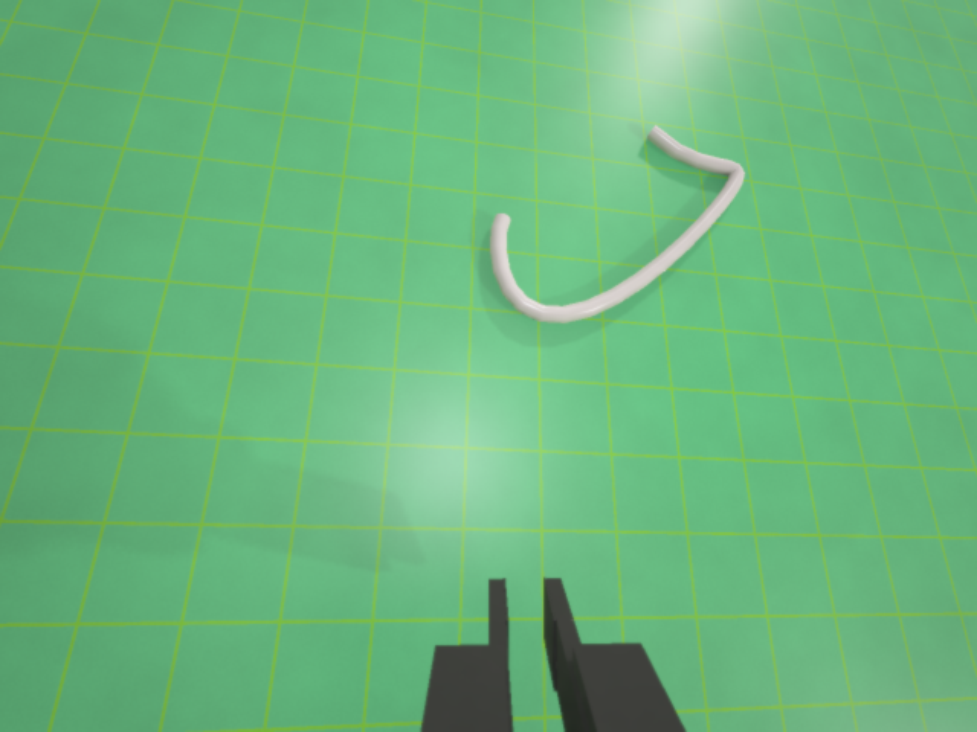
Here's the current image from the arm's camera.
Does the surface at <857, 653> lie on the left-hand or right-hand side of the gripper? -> right
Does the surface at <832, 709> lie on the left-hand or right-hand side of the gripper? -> right
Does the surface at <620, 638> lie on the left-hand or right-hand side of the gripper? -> right
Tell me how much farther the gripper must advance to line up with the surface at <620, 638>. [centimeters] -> about 2.4 centimeters
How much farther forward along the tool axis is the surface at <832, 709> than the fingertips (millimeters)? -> about 27 millimeters
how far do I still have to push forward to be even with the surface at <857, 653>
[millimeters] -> about 35 millimeters
